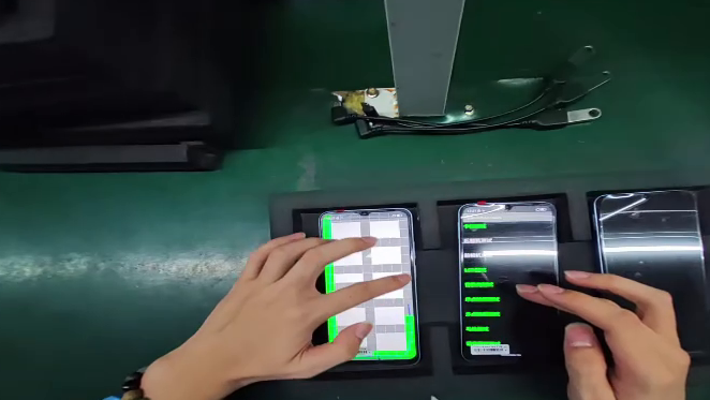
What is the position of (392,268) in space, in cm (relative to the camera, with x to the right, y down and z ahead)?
(3.1, 7.5, 26.5)

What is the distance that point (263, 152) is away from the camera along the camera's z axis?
0.342 metres

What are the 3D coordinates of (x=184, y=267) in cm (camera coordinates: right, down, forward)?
(-15.8, 8.6, 32.2)

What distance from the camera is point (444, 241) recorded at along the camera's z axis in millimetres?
272

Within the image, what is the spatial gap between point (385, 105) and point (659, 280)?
305 millimetres

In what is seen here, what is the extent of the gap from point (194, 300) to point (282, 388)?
0.442ft

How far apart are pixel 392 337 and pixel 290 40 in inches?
14.22

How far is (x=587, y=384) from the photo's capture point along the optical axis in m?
0.150

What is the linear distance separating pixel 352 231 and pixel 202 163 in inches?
6.38

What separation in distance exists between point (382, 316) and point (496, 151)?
0.708 ft

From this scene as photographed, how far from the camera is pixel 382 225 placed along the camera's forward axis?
0.905 feet

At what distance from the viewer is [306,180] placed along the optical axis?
0.326 m

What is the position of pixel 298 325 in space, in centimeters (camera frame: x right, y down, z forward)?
(-3.9, 11.2, 21.2)

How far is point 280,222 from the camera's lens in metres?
0.282

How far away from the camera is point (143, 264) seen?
1.091 feet

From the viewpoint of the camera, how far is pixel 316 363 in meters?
0.204

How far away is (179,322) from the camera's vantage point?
1.024 feet
